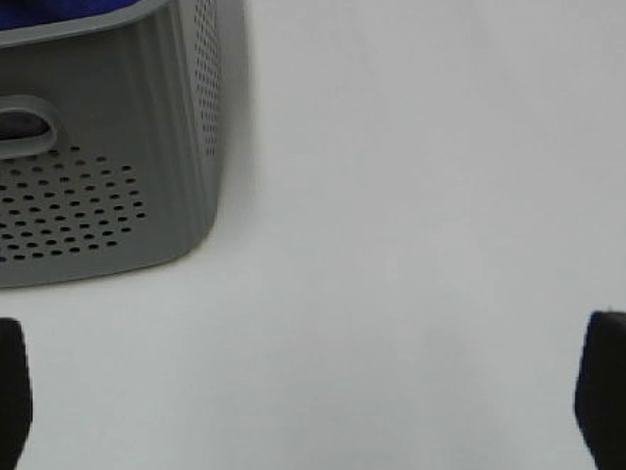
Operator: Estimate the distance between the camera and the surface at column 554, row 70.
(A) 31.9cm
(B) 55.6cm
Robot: (B) 55.6cm
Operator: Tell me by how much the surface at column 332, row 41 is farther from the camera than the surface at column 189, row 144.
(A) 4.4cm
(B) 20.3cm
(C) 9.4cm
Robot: (B) 20.3cm
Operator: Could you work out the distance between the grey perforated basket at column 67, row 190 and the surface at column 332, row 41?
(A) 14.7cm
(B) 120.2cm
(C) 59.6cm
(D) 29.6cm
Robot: (D) 29.6cm
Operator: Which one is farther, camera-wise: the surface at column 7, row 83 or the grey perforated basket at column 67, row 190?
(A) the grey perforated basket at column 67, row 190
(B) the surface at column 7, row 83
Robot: (A) the grey perforated basket at column 67, row 190
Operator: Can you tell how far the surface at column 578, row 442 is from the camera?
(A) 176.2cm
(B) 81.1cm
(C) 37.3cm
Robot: (C) 37.3cm
